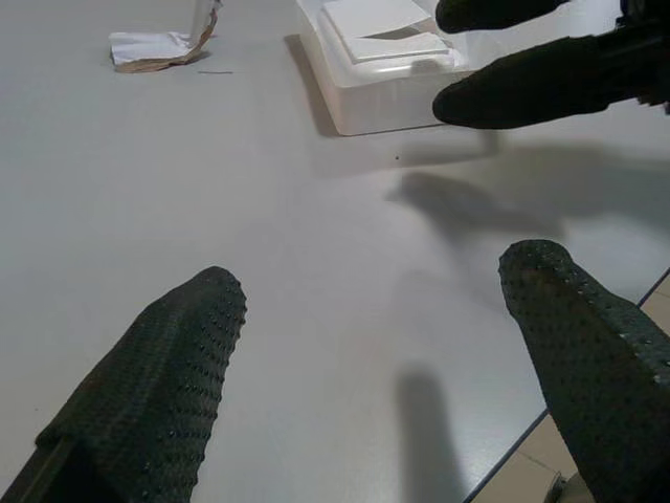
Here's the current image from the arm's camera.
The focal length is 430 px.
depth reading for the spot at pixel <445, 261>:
17.2 cm
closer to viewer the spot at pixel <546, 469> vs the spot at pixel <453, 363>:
The spot at pixel <546, 469>
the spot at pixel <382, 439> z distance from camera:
12.8 cm
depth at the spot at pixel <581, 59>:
14.0 cm
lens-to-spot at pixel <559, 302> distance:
7.7 cm
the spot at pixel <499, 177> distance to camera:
20.6 cm
